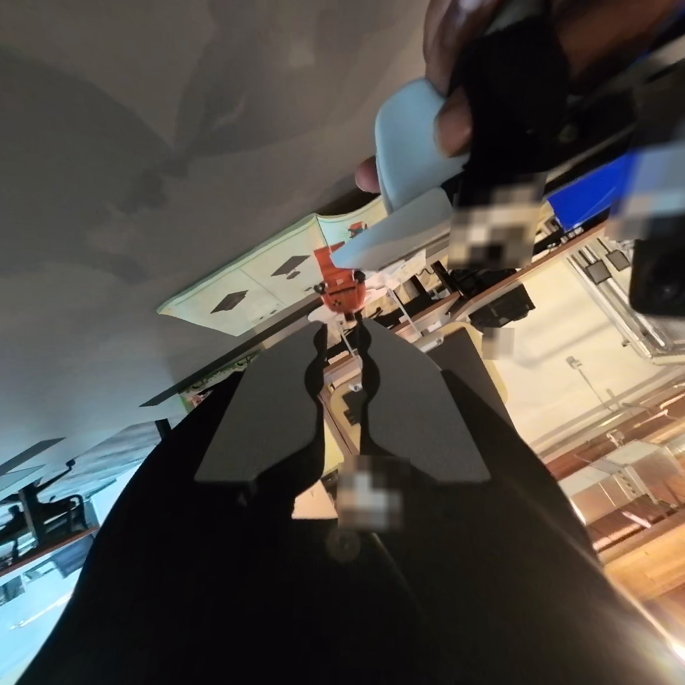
What is the distance between the camera and the spot at pixel (576, 112) in cm? No need to be exact. Digits only. 9
The spot at pixel (483, 626) to the spot at pixel (217, 562), how far in cm? No need to be exact. Digits only. 4
camera distance: the spot at pixel (146, 82) less than the spot at pixel (264, 502)? Answer yes or no. No
the depth at the spot at pixel (272, 453) in cm? No need to be exact. Digits only. 7
